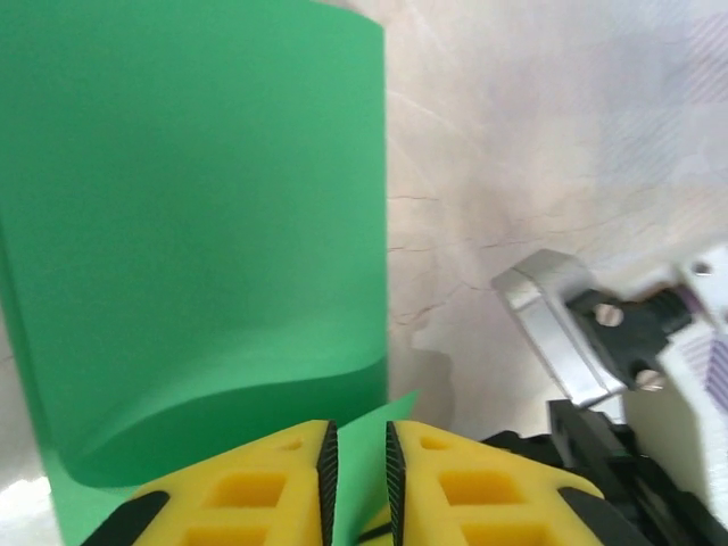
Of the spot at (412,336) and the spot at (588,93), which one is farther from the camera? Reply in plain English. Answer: The farther one is the spot at (588,93).
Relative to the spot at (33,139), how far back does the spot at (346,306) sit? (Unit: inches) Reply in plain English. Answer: Estimated 2.2 inches.
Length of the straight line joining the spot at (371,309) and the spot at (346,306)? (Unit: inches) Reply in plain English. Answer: ~0.4 inches
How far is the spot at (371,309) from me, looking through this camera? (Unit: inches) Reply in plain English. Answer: Around 5.8 inches.
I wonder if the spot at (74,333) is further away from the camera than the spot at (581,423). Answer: No
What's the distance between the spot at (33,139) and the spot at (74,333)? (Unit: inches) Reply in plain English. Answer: About 1.6 inches.
